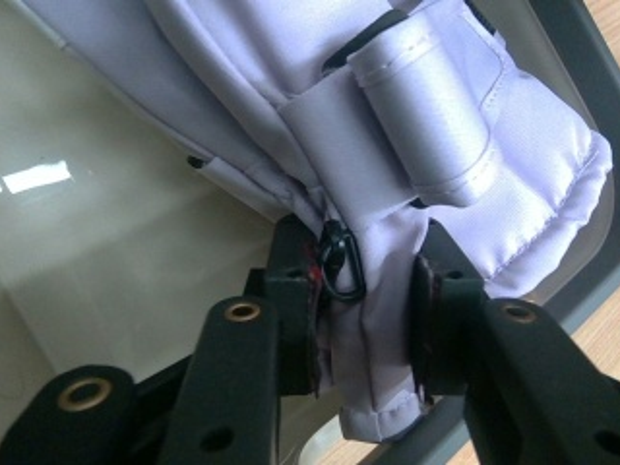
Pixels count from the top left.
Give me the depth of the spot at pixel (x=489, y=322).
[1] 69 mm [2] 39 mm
1

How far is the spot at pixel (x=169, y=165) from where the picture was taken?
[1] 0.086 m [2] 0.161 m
2

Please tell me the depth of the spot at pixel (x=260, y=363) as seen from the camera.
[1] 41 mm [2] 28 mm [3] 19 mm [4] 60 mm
4

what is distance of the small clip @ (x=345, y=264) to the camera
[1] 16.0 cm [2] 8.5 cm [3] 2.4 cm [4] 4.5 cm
2

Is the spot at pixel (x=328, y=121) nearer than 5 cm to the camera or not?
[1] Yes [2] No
2

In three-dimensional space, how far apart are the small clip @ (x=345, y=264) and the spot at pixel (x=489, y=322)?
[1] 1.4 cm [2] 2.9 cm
2

